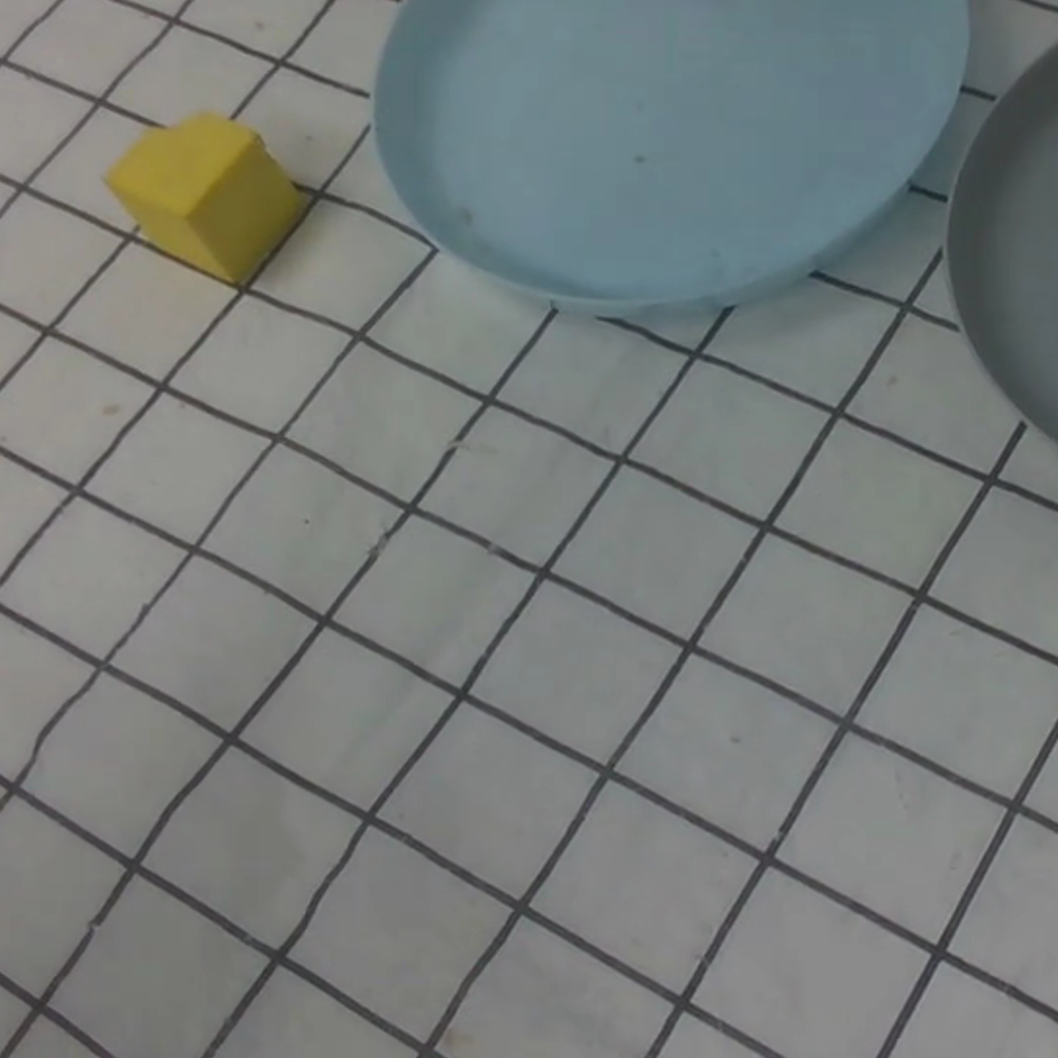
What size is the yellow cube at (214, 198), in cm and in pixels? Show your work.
Physical span ≈ 4.9 cm
Edge pixels: (149, 133), (267, 251)
Apparent span = √((267 - 149)² + (251 - 133)²) = 167 px
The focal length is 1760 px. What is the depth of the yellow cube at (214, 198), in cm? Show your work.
Distance = focal length · physical span / apparent span = 1760 · 4.9 / 167 = 51.6 cm
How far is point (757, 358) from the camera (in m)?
0.511
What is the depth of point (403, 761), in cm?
46.7
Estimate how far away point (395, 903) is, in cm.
44.8
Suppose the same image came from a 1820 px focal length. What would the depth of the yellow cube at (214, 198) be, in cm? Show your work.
Distance = focal length · physical span / apparent span = 1820 · 4.9 / 167 = 53.4 cm
